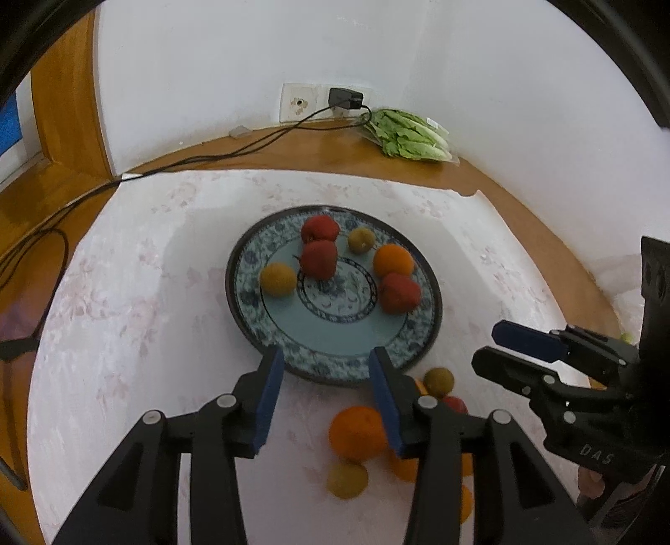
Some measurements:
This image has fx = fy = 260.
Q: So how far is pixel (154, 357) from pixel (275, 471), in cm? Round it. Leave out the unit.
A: 11
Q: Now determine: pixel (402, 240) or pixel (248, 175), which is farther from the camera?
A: pixel (248, 175)
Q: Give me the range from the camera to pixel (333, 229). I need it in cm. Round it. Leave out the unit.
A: 21
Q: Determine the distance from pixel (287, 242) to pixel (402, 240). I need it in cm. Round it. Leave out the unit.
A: 11
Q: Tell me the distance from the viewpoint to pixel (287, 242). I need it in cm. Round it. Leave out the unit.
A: 23
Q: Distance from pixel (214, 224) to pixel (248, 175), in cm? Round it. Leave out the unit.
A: 11
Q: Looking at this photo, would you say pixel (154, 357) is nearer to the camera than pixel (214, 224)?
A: yes
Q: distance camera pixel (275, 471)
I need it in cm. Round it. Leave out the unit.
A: 12
